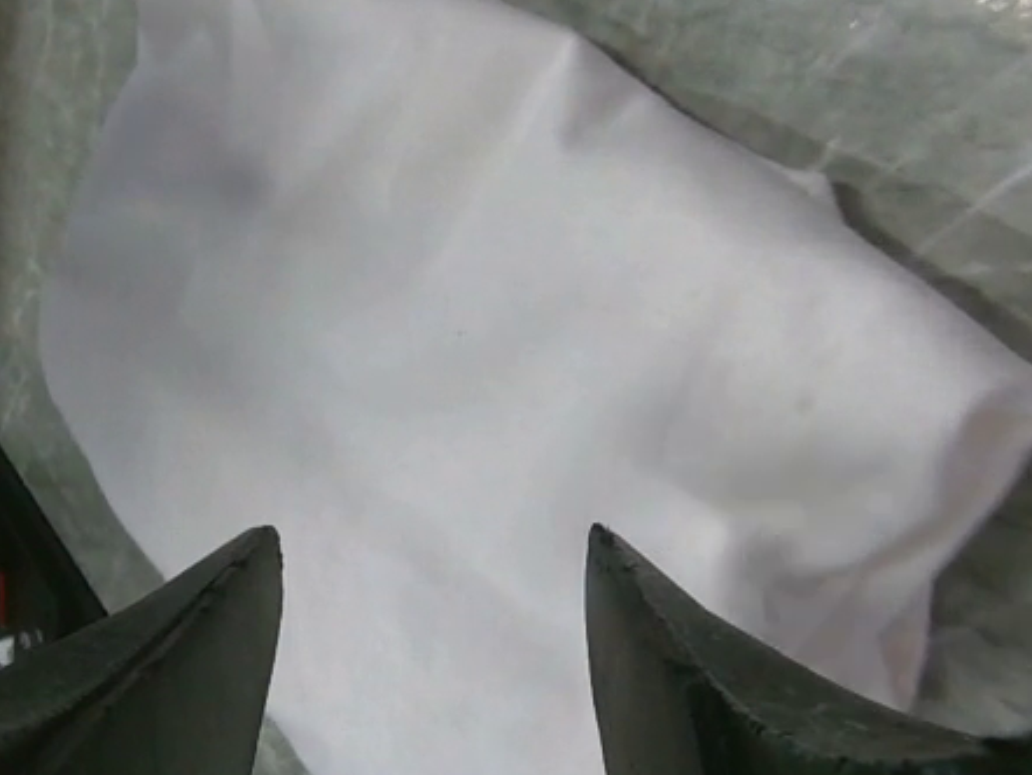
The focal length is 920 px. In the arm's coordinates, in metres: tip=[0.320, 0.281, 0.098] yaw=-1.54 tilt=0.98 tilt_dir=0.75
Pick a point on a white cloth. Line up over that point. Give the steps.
White cloth: pixel (409, 295)
Going straight down, the gripper lands at: (622, 490)
Error right in the picture ≈ -0.063 m
Error up in the picture ≈ 0.037 m
Picture right, in the arm's axes = (cos(yaw), sin(yaw)) = (cos(-1.54), sin(-1.54)) = (0.031, -1.000)
Picture up, in the arm's axes = (-sin(yaw), cos(yaw)) = (1.000, 0.031)
Move = error right · picture right + error up · picture up = -0.063 · (0.031, -1.000) + 0.037 · (1.000, 0.031) = (0.035, 0.064) m
Goal = tip + move = (0.320, 0.281) + (0.035, 0.064) = (0.355, 0.345) m
Distance to move = √(0.035² + 0.064²) = 0.073 m
Lined up before the move (within 0.02 m)? 0.073 ≥ 0.02, so no
